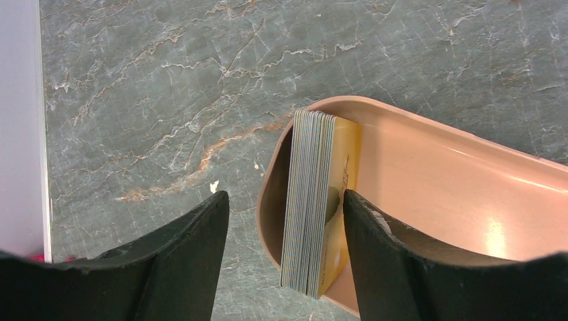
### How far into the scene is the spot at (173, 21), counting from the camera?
0.221 meters.

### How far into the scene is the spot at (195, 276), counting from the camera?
0.094 meters.

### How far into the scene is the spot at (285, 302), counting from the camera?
0.201 meters.

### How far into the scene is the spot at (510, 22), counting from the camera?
0.151 meters.

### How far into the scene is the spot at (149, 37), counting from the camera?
0.230 meters.

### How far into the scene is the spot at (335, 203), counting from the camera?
0.142 meters.

